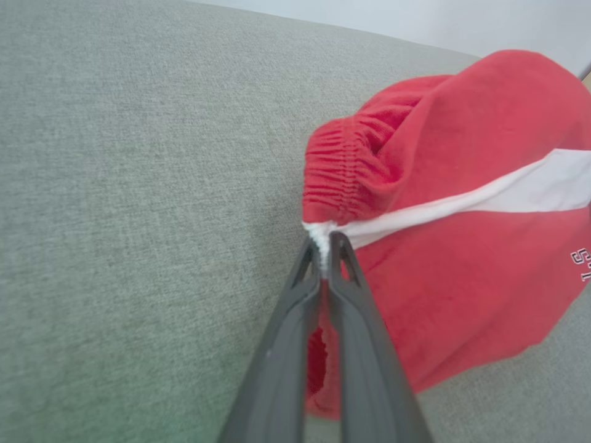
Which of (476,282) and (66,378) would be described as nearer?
(66,378)

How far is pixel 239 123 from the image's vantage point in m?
0.184

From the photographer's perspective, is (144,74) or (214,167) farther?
(144,74)

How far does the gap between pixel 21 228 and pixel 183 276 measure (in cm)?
6.0

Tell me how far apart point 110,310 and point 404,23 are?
0.726 m

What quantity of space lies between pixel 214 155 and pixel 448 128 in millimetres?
117

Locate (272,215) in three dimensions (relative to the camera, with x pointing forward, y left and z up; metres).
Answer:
(0.151, 0.011, 0.003)

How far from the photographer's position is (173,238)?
0.129m

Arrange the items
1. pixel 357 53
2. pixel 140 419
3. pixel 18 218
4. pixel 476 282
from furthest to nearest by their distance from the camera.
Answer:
pixel 357 53 > pixel 476 282 > pixel 18 218 > pixel 140 419

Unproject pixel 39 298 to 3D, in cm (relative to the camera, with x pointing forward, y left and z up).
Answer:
(10.3, 8.6, -2.6)

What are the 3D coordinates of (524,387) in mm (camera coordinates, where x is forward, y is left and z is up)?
(142, -122, -89)

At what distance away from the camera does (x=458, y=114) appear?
13.6 centimetres

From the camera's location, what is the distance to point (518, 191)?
0.162 metres

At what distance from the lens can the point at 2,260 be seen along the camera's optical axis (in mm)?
106

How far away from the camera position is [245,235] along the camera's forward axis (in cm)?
14.0

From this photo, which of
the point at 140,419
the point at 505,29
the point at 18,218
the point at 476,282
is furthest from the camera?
the point at 505,29

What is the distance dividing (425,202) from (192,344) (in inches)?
4.57

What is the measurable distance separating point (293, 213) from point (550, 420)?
0.175 meters

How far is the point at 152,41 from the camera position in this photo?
8.64 inches

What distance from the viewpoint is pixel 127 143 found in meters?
0.151

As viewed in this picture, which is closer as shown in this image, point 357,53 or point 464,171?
point 464,171

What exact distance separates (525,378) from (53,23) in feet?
1.178

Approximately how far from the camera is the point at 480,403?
0.429 feet
